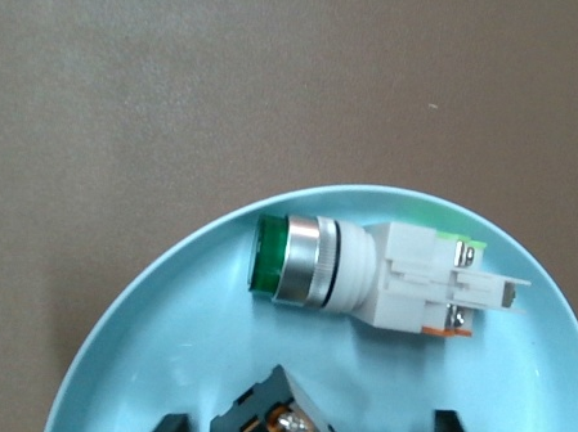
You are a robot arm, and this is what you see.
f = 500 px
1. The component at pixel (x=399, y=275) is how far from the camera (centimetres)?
14.2 centimetres
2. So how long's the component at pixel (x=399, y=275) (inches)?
3.1 inches
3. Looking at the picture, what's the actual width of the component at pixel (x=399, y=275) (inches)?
1.2 inches
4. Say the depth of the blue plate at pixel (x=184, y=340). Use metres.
0.160 metres
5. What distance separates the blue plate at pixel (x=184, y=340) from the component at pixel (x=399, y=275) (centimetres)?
7.3 centimetres
